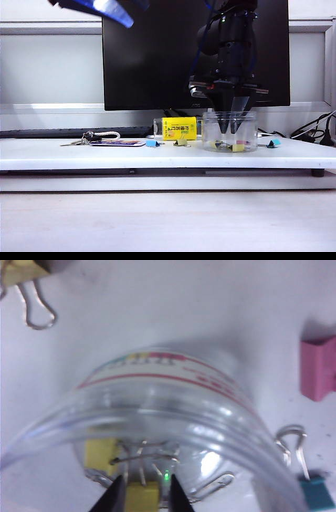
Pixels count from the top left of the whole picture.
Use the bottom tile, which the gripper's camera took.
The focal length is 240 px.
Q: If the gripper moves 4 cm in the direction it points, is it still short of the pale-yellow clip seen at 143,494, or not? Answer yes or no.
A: No.
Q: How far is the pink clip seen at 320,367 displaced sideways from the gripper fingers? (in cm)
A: 7.0 cm right.
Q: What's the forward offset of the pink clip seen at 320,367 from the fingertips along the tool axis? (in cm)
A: 2.8 cm.
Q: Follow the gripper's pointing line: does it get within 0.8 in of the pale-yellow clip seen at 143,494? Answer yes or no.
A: No.
